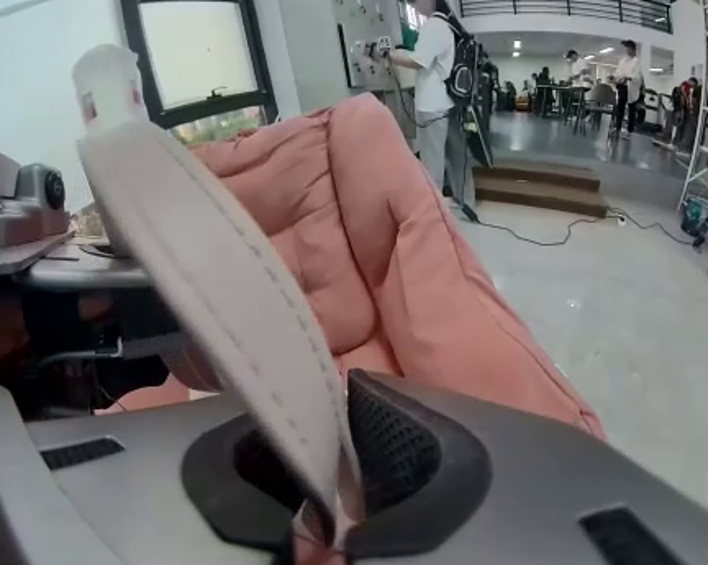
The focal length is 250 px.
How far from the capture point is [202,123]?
4.326 ft

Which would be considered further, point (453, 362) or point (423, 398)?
point (453, 362)

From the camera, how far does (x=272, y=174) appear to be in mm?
452

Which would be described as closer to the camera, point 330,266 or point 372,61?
point 330,266

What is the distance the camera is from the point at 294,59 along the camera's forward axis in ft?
4.187

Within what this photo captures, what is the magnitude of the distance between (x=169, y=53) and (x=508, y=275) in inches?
93.36

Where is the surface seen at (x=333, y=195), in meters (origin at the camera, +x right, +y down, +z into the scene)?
(-0.043, -0.183, 0.501)

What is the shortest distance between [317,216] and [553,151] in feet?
9.927

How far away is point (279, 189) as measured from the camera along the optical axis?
46.3 cm

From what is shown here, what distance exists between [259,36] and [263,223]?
6.234 feet

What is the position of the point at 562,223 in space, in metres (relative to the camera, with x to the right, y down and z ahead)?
(1.510, -0.381, 1.464)

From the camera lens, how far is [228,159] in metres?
0.429

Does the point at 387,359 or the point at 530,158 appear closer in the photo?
the point at 387,359

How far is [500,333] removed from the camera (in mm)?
282

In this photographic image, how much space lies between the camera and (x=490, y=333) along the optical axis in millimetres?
287

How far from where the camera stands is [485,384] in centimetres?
25.8

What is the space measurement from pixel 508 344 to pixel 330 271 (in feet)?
1.123

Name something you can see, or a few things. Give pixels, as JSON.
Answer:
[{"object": "tabletop", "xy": [12, 257]}]
